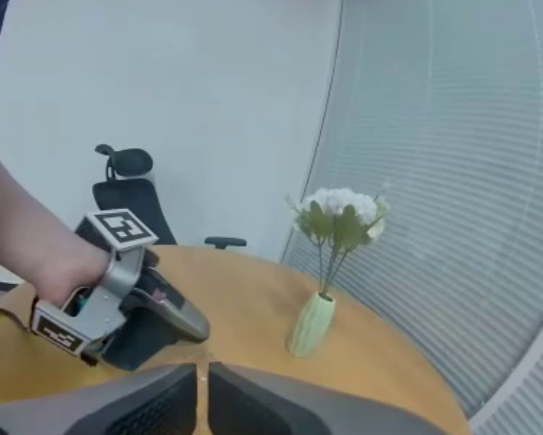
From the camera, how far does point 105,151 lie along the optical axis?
2.347 feet

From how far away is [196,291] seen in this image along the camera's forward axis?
1.485ft

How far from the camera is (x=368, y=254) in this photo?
0.822 m

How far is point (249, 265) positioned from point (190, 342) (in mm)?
495

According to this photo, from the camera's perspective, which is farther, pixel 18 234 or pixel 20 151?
pixel 20 151

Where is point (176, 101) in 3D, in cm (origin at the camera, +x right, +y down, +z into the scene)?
(-46.2, -63.9, 104.8)

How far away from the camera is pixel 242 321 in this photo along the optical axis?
1.332 feet

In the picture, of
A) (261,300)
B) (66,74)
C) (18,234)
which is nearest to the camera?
(18,234)

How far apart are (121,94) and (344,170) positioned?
3.780 feet

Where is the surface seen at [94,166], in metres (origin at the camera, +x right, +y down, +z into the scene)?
(-0.915, -0.322, 0.921)

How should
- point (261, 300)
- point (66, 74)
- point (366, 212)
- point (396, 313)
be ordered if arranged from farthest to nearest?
point (66, 74) → point (396, 313) → point (261, 300) → point (366, 212)

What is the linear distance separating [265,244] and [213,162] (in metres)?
0.613

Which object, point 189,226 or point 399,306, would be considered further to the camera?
point 189,226

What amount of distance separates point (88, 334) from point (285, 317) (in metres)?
0.428

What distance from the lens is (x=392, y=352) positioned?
481 mm

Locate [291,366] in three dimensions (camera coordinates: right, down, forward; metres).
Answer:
(0.048, 0.250, 0.331)

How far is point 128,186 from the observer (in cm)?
90.0

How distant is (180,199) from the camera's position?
1178mm

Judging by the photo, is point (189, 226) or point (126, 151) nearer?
point (126, 151)

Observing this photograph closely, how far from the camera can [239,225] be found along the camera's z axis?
136.2 cm

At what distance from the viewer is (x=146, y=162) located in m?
0.953

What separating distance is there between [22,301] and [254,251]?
1.294 metres

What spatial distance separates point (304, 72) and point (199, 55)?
2.031 ft
